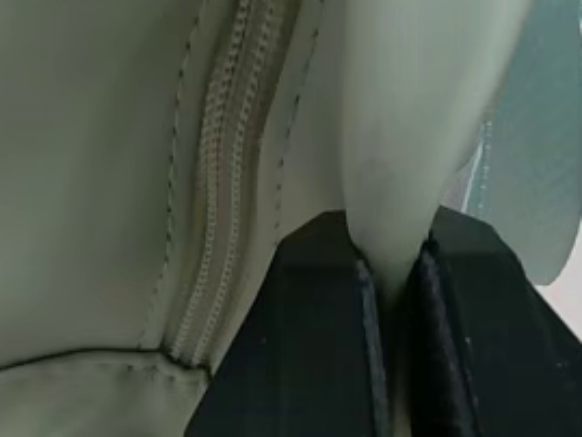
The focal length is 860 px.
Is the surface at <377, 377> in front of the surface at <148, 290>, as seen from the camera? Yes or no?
yes

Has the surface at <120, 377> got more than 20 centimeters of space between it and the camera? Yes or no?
no

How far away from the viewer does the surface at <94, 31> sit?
9.9 centimeters

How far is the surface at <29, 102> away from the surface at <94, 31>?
1.3 centimeters

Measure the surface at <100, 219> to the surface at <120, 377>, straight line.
2.7 centimeters

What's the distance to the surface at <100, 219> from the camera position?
11.3 centimeters

